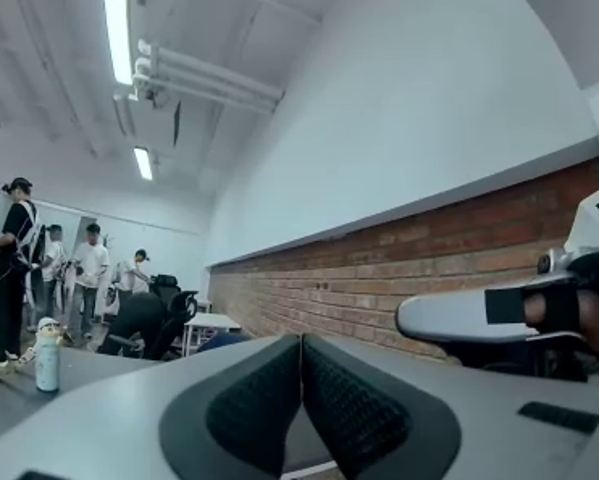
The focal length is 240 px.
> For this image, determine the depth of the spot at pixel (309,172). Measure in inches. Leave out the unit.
52.2
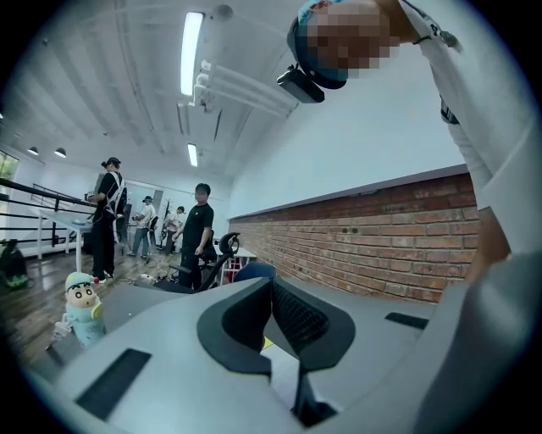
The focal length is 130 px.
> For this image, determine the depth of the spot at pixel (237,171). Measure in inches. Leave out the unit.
187.0
